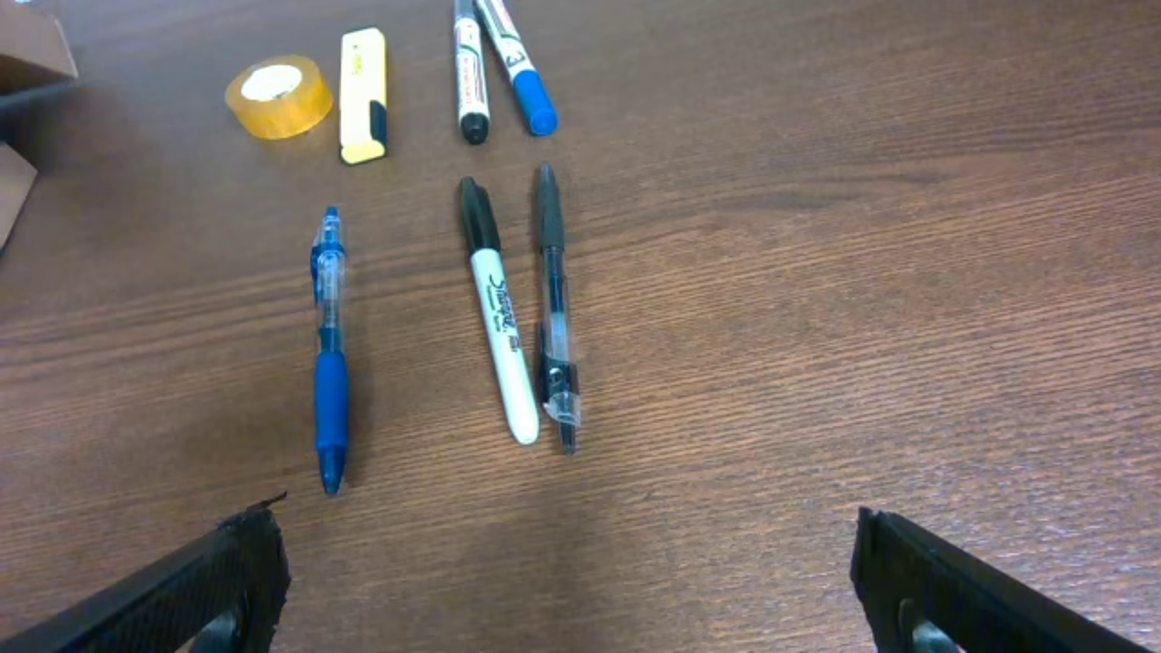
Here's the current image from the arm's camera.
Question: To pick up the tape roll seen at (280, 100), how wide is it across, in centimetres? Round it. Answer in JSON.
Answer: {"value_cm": 5}

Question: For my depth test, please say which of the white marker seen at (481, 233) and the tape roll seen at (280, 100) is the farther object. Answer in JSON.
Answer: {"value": "tape roll"}

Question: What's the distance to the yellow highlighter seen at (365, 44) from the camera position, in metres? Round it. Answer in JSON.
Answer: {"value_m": 0.35}

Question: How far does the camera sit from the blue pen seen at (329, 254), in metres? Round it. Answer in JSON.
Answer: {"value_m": 0.26}

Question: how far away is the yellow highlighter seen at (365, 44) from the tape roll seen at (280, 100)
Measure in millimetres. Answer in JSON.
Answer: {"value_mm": 63}

